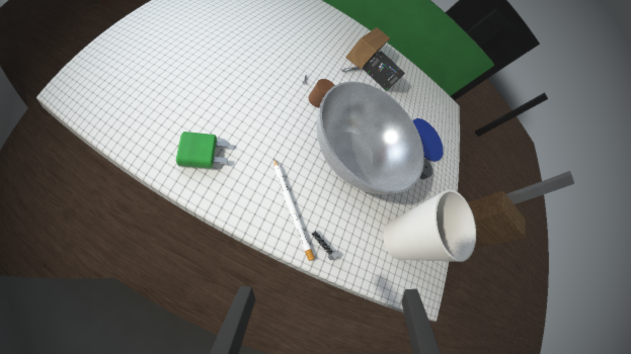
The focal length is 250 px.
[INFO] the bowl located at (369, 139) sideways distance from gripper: 2.2 inches right
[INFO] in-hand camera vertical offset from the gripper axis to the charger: 1.4 inches up
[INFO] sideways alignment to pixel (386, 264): 3.0 inches right
